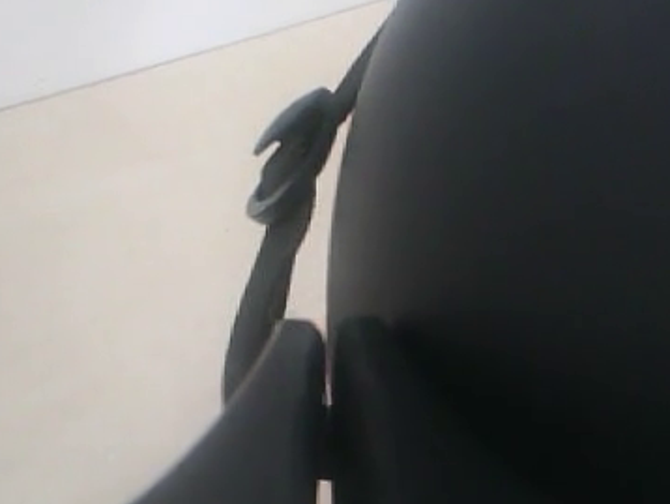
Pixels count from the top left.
### between the spot at (x=167, y=102) and the spot at (x=137, y=424) which is further from camera
The spot at (x=167, y=102), I'd say.

### Let me know the depth of the spot at (x=146, y=77). Roughly is fine.
It's roughly 68 centimeters from the lens.

### Could you estimate how much farther the spot at (x=216, y=57) is from the camera than the spot at (x=191, y=238)? Roughly is fine.
The spot at (x=216, y=57) is farther by 13 centimeters.

### closest to cam between the spot at (x=367, y=323) and the spot at (x=100, y=444)?
I'd say the spot at (x=367, y=323).

### How far does the spot at (x=100, y=444) sit from the spot at (x=216, y=57)? Roughly is fine.
I get 36 centimeters.

